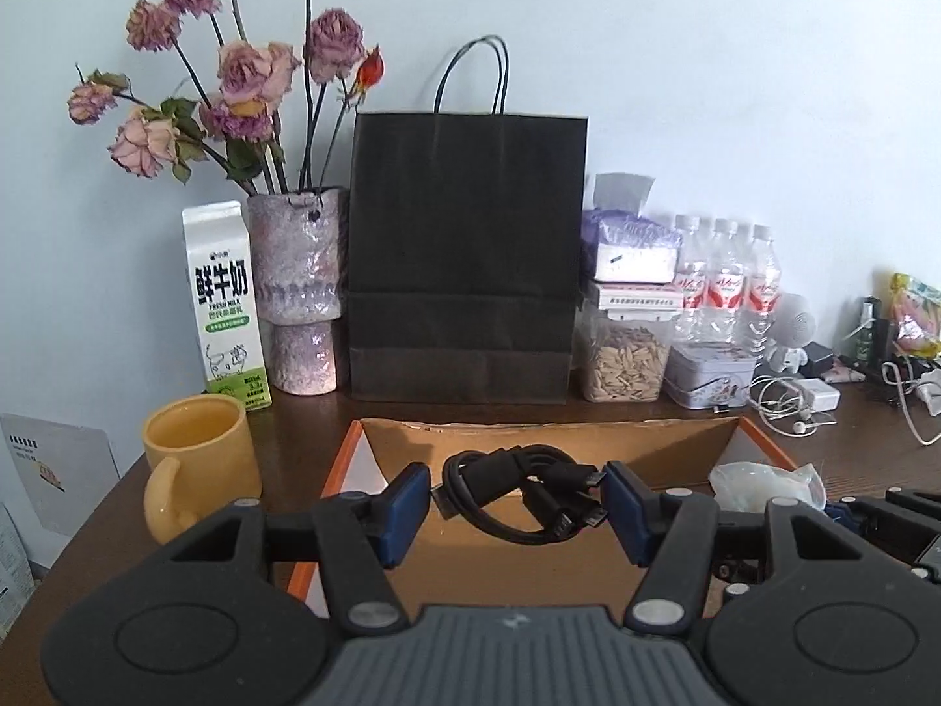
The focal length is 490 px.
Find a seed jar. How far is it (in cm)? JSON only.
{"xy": [625, 358], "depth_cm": 55.7}
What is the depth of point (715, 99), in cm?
57.0
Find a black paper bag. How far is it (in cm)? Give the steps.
Pixel: (466, 251)
Edge pixels: (349, 214), (579, 225)
Apparent size = sqrt((579 - 349)**2 + (225 - 214)**2) = 230 px
Real size ~ 24.7 cm
Distance from the camera = focal length * real size / apparent size = 490 * 24.7 / 230 = 52.6 cm
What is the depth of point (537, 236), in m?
0.508
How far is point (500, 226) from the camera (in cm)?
50.6
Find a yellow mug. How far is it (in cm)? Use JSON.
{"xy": [196, 459], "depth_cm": 29.3}
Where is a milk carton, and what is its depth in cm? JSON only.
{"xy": [225, 303], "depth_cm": 44.7}
